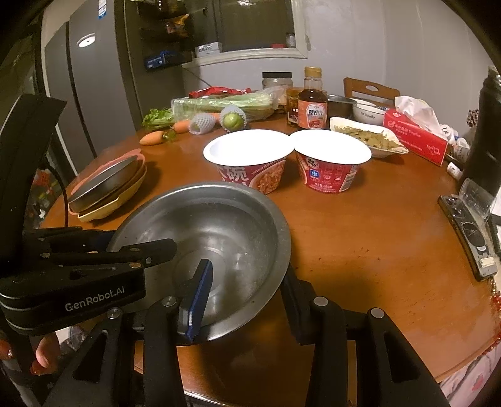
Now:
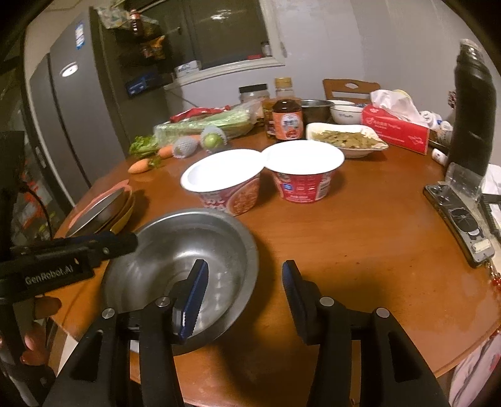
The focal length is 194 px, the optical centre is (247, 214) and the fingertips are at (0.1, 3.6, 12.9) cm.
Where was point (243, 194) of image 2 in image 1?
[269, 175]
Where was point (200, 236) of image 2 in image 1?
[220, 212]
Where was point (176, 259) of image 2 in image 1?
[192, 235]
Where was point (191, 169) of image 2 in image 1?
[214, 142]
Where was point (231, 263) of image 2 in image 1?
[254, 244]
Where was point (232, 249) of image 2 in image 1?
[256, 229]
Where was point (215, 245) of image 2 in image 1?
[236, 224]
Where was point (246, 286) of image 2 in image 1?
[277, 268]
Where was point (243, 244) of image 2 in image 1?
[273, 223]
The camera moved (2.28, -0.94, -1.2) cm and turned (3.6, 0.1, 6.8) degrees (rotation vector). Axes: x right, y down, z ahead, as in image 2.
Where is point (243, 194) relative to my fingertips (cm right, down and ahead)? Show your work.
Match in image 1: (269, 175)
Lens distortion: small
Corrected for the turn = (269, 175) rotated by (-3.6, -0.1, -6.8) degrees = (264, 185)
Disparity in x = 264 - 243 = 21 px
Pixels from centre = 264 - 247 = 17 px
Depth = (focal length * move right - pixels from centre * move ahead) / disparity = (194 * 2.28 - 17 * (-1.2)) / 21 = (442.32 - (-20.4)) / 21 = 462.72 / 21 = 22.0 cm
Right of the camera = (x - centre x) * depth / focal length = (243 - 247) * 22.0 / 194 = -0.5 cm
Down from the camera = (y - centre y) * depth / focal length = (194 - 214) * 22.0 / 194 = -2.3 cm
From the fingertips = (right, down, depth) - fingertips = (-0.5, -2.3, 22.0) - (0.1, 3.6, 12.9) = (-0.6, -5.9, 9.1) cm
Between the fingers? no
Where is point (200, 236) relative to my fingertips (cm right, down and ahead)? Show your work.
Match in image 1: (220, 212)
Lens distortion: too large to triangulate
Depth by eye: about 19.0 cm
Right of the camera = (x - centre x) * depth / focal length = (200 - 247) * 19.0 / 194 = -4.6 cm
Down from the camera = (y - centre y) * depth / focal length = (236 - 214) * 19.0 / 194 = 2.2 cm
From the fingertips = (right, down, depth) - fingertips = (-4.6, 2.2, 19.0) - (0.1, 3.6, 12.9) = (-4.7, -1.4, 6.1) cm
Between the fingers? no
